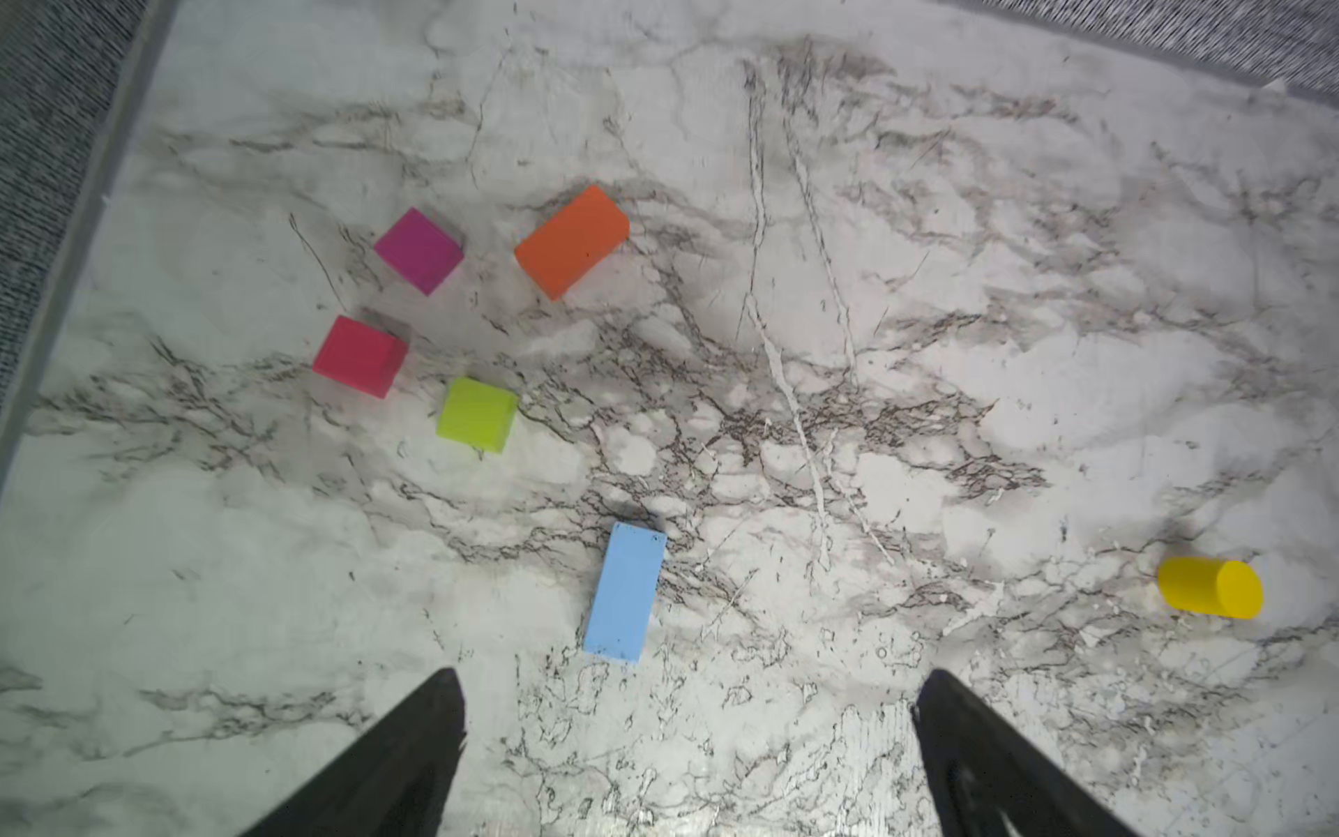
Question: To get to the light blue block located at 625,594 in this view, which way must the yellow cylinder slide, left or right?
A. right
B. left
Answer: B

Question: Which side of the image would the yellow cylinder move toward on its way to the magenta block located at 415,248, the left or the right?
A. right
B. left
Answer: B

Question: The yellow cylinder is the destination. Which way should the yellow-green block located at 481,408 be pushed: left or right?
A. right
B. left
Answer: A

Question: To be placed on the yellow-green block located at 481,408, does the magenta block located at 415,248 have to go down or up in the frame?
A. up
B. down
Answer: B

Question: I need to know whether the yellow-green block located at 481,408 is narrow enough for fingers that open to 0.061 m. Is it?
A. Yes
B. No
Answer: A

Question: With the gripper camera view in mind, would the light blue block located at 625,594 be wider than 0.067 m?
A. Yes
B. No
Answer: B

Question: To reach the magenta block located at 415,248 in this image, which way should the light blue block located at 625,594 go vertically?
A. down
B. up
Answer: B

